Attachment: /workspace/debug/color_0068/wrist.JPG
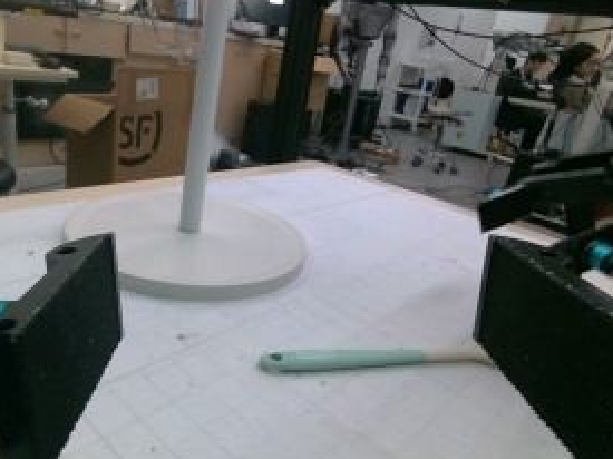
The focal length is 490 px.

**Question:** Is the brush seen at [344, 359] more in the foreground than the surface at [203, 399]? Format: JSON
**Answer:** {"result": false}

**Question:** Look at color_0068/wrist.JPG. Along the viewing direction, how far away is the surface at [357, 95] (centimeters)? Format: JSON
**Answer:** {"result_cm": 379.2}

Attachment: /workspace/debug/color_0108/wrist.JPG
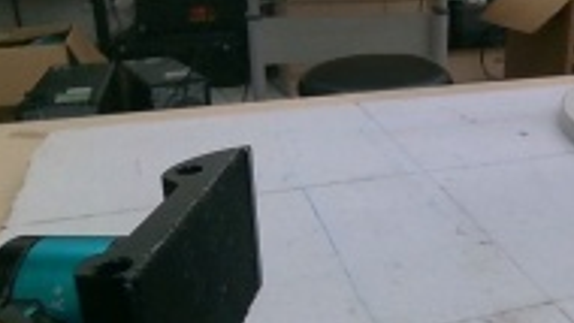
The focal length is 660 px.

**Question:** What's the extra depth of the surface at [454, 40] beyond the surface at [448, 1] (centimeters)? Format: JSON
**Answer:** {"result_cm": 52.4}

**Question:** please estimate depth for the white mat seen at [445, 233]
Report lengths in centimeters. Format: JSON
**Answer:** {"result_cm": 27.6}

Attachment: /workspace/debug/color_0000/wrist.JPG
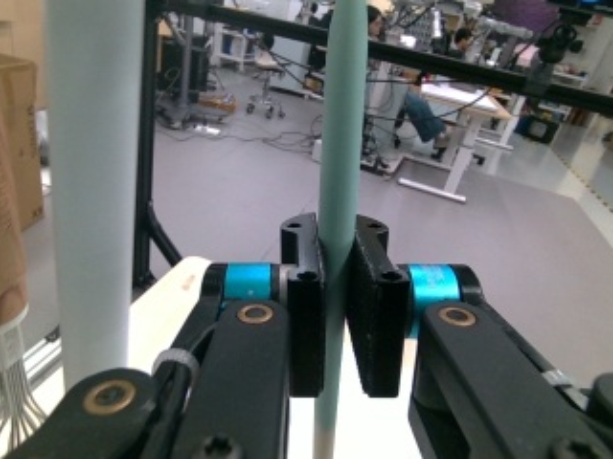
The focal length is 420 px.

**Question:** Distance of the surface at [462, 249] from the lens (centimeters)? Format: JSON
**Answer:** {"result_cm": 238.5}

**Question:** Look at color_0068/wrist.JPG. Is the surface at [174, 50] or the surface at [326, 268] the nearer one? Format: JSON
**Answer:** {"result": "surface at [326, 268]"}

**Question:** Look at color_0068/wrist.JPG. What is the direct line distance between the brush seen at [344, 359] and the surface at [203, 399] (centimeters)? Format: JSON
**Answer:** {"result_cm": 9.0}

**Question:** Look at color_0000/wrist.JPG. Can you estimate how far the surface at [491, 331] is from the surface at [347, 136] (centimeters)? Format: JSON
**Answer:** {"result_cm": 4.7}

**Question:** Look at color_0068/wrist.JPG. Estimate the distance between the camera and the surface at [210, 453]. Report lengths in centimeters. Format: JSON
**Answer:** {"result_cm": 21.3}

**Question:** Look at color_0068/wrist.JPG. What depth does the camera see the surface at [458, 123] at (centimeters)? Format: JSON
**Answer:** {"result_cm": 476.5}

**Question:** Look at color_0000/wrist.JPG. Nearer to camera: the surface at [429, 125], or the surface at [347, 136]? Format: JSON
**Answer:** {"result": "surface at [347, 136]"}

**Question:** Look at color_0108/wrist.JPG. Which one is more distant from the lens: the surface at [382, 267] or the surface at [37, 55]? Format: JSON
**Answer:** {"result": "surface at [37, 55]"}

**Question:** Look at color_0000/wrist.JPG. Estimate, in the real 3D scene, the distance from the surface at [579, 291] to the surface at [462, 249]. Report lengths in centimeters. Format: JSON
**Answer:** {"result_cm": 61.6}

